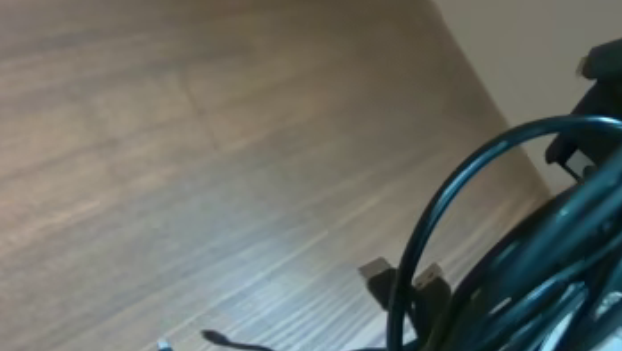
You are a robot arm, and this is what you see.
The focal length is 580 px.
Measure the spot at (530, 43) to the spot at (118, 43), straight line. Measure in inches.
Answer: about 22.2 inches
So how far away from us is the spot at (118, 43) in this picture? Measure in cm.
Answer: about 56.9 centimeters
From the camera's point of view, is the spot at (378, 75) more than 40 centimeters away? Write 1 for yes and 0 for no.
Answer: 1
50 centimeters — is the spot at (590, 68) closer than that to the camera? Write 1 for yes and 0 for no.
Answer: 1
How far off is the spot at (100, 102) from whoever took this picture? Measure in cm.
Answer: about 53.4 centimeters
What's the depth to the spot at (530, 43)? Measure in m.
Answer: about 0.825 meters
